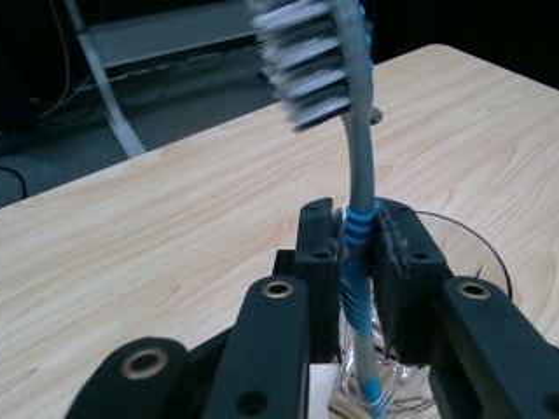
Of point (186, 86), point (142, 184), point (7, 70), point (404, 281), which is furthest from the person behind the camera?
point (186, 86)

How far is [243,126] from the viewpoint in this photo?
43.9cm

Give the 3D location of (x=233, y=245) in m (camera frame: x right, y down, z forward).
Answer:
(-0.037, 0.030, 0.318)

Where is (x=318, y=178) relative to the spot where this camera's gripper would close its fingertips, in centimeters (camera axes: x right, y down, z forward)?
(1.8, -3.8, 25.8)

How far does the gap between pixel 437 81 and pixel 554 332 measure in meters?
0.366

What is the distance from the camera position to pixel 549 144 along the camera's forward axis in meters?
0.392

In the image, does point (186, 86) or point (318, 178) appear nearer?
point (318, 178)

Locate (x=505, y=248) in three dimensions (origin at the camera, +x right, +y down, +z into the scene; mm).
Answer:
(187, 33, 296)

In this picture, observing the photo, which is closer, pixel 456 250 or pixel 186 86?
pixel 456 250

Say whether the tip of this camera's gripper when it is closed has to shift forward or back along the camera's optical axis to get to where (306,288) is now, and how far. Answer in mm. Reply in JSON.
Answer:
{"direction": "back", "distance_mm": 39}

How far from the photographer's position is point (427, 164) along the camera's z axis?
376 mm

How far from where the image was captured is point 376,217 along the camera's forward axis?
9.6 centimetres

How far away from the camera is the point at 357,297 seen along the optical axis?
0.103 meters

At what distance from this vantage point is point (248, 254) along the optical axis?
0.310m

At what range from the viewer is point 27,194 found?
135.8 centimetres

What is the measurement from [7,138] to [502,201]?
1814mm

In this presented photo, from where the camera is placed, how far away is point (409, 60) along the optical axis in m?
0.546

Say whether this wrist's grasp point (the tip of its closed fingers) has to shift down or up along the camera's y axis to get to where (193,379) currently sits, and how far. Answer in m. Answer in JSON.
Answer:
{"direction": "down", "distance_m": 0.019}

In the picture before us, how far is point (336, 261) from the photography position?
8.0cm

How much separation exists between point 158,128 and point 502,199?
148.2cm

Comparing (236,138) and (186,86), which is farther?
(186,86)

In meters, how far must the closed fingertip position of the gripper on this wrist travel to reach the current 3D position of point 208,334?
0.184

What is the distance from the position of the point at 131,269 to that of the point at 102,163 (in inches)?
51.01

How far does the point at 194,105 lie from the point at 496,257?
1686 millimetres

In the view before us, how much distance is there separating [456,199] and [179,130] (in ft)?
4.630

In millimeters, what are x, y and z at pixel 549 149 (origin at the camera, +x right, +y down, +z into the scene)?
(295, -66, 385)

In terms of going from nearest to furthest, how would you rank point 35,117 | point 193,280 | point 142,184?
point 193,280 → point 142,184 → point 35,117
